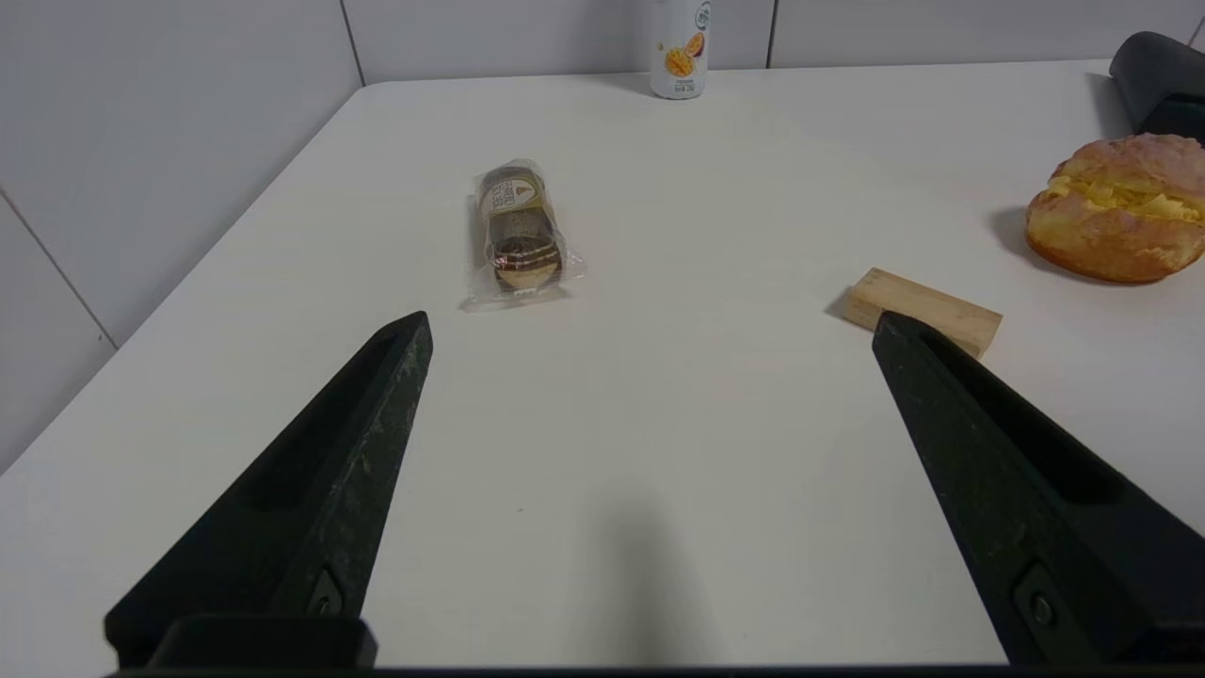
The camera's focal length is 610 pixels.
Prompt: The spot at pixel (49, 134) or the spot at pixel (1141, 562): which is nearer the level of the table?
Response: The spot at pixel (49, 134).

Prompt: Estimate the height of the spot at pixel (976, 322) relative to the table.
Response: Around 1.5 centimetres.

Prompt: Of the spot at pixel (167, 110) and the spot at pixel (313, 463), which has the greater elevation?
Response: The spot at pixel (313, 463).

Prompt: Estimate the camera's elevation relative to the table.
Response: Around 18.5 centimetres.

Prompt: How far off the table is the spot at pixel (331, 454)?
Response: Around 12.0 centimetres.

